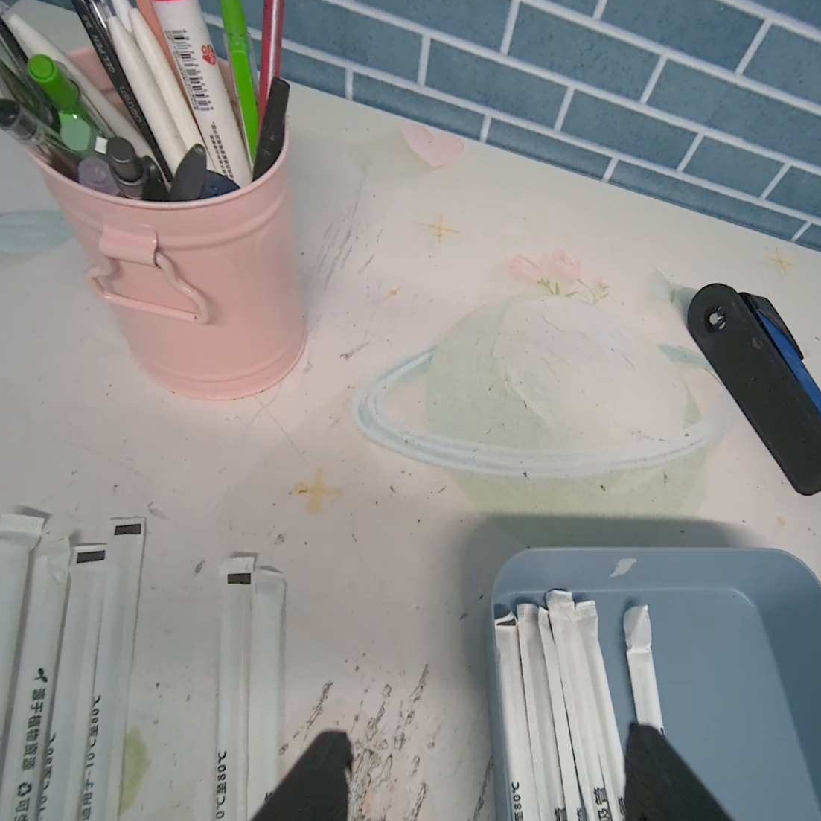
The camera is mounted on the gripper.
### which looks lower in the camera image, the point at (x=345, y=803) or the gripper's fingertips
the point at (x=345, y=803)

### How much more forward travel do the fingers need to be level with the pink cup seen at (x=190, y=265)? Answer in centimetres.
14.8

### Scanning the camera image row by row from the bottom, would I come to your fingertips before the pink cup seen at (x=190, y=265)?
yes

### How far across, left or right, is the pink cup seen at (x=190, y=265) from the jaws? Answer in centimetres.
11.7 to the left

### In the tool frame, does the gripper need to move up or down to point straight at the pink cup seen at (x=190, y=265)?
up

